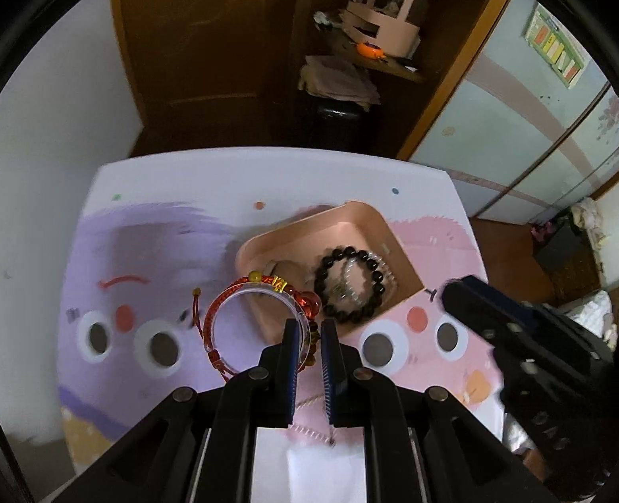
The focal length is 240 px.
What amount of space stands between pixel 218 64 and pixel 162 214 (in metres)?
1.130

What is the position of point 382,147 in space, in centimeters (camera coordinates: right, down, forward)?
(29.9, -42.9, 91.6)

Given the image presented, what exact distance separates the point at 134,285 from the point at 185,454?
0.276 metres

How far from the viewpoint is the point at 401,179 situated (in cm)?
39.5

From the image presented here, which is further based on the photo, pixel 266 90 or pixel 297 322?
pixel 266 90

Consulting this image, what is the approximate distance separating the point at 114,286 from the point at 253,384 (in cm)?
29.0

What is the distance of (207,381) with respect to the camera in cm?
22.3

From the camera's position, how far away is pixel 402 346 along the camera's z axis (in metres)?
0.278

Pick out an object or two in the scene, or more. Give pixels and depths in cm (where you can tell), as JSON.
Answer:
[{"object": "black bead bracelet", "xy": [348, 285]}, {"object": "cartoon cloth", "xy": [147, 241], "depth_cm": 27.3}, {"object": "pink box", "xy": [385, 23]}, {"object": "red cord bracelet", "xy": [227, 310]}, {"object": "pink tray", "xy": [267, 241], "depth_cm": 27.4}]

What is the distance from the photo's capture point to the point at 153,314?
0.787ft

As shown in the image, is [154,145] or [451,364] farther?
[154,145]

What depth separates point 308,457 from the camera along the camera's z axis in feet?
0.663

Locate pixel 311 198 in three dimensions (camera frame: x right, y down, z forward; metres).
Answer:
(0.002, -0.075, 0.342)

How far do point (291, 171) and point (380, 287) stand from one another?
20.9cm

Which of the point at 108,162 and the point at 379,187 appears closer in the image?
the point at 379,187

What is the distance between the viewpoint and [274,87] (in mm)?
1122

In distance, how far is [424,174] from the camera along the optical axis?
1.366 feet

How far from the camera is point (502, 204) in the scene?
1209mm
